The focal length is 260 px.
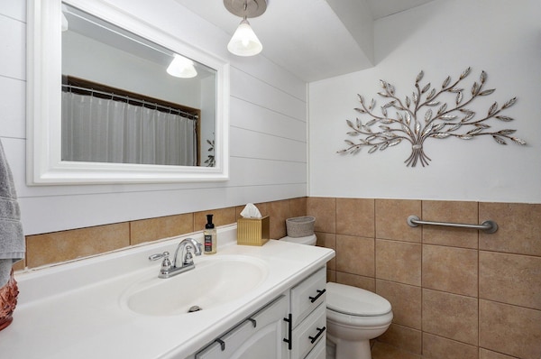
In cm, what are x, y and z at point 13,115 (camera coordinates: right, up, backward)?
(-76, 19, -78)

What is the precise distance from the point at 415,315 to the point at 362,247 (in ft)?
1.73

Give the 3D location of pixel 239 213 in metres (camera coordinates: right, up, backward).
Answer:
(-0.18, -0.20, -1.55)

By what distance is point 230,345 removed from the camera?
75cm

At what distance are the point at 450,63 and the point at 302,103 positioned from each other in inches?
40.1

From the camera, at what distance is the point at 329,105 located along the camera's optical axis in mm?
2107

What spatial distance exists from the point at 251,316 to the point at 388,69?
182 cm

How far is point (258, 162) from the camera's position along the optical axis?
1.69 meters

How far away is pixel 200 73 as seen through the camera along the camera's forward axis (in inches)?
52.1

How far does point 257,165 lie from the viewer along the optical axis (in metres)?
1.69

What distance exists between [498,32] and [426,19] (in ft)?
1.36

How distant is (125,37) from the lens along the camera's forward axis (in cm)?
104

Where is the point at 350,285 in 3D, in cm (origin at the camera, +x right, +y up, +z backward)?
(61, -81, -200)

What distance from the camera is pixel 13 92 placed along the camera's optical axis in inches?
30.8

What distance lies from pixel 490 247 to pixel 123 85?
6.78ft

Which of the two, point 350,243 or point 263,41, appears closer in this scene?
point 263,41

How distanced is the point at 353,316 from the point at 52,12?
73.7 inches

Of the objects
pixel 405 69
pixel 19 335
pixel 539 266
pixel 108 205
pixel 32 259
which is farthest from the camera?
pixel 405 69

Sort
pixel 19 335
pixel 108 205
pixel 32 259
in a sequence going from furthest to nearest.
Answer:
pixel 108 205, pixel 32 259, pixel 19 335

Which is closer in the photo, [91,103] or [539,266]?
[91,103]

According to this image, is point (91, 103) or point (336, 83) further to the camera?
point (336, 83)

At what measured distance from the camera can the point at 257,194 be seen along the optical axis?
5.54 ft

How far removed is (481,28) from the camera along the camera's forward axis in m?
1.55
